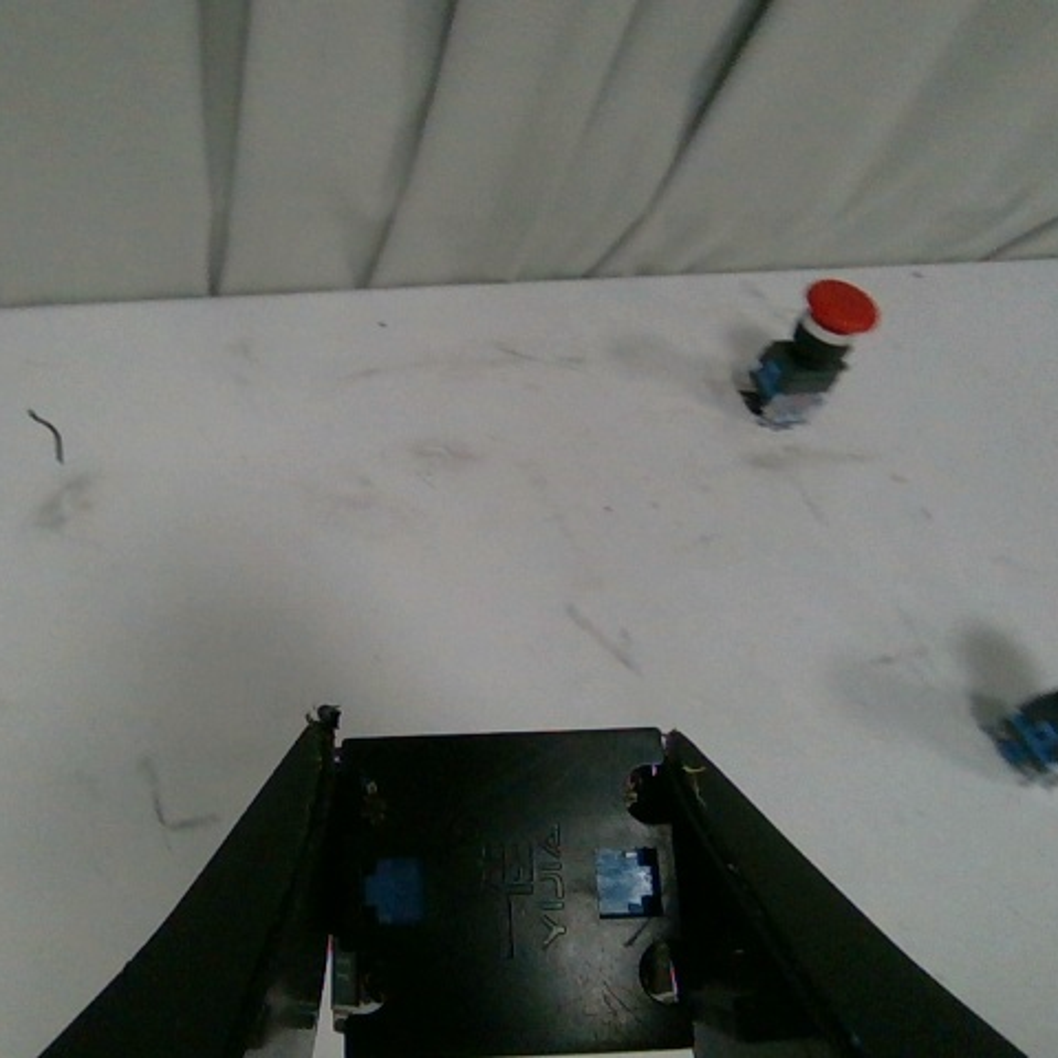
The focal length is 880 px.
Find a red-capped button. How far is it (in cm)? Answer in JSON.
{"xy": [843, 309], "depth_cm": 43.4}
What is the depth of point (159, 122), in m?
0.358
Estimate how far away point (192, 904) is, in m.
0.070
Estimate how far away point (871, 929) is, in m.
0.070
